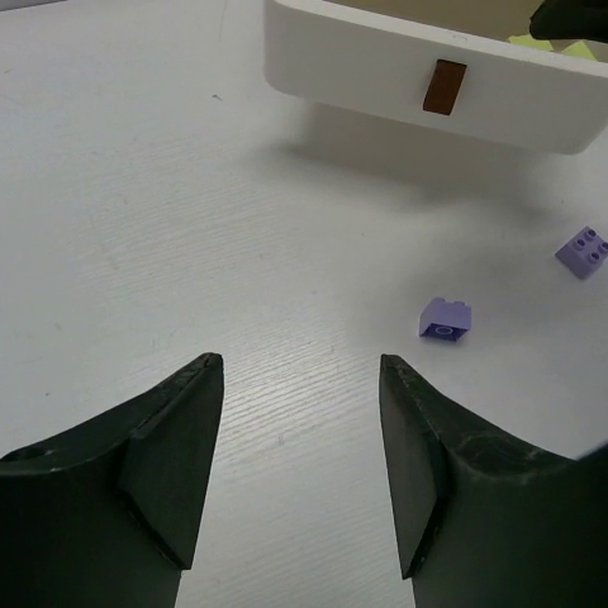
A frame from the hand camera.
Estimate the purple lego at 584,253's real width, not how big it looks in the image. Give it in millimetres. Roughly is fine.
36
